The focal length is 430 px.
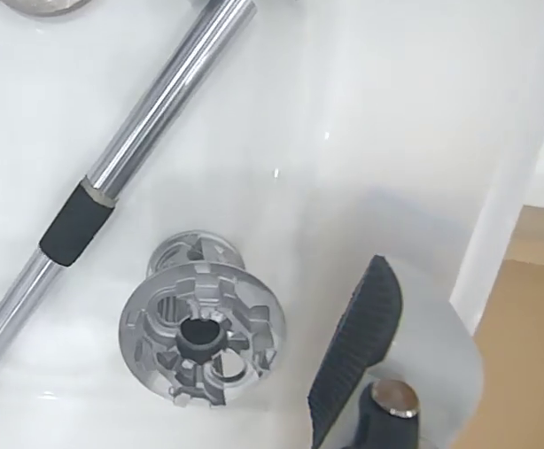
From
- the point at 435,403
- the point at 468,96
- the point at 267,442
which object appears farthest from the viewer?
the point at 267,442

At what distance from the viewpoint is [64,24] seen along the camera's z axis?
0.505 feet

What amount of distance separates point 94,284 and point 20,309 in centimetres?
3.9

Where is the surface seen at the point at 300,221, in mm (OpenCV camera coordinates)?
(13, 0, 201)

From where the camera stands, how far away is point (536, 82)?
20.0cm

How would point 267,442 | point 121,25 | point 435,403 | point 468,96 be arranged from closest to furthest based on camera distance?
point 435,403 < point 121,25 < point 468,96 < point 267,442

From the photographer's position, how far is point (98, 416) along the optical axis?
0.216 meters

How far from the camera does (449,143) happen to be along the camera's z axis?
0.663 feet

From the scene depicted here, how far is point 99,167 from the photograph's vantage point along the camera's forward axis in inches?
6.67

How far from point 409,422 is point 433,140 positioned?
0.147m

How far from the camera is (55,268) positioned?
18.0cm

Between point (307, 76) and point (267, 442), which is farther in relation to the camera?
point (267, 442)

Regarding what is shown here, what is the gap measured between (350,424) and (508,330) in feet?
0.628

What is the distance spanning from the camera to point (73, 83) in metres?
0.162

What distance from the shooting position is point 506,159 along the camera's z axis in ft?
0.688

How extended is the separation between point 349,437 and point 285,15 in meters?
0.151

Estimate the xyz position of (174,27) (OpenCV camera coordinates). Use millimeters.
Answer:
(-37, -77, 163)

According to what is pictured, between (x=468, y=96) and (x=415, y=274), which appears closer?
(x=415, y=274)

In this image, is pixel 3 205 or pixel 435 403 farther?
pixel 3 205

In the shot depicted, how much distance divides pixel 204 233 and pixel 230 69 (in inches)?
2.84

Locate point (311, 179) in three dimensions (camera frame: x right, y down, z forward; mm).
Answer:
(17, -19, 195)

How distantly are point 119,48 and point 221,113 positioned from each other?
50mm

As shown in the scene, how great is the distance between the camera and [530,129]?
0.680ft
